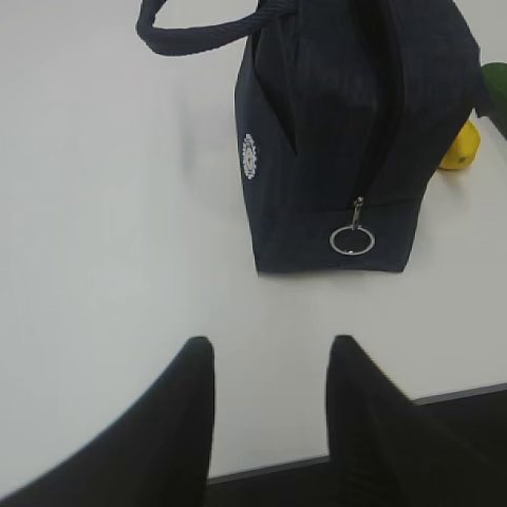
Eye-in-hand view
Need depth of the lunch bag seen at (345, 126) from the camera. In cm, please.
Depth: 30.3 cm.
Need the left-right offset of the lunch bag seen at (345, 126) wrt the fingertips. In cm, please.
Approximately 4.6 cm right.
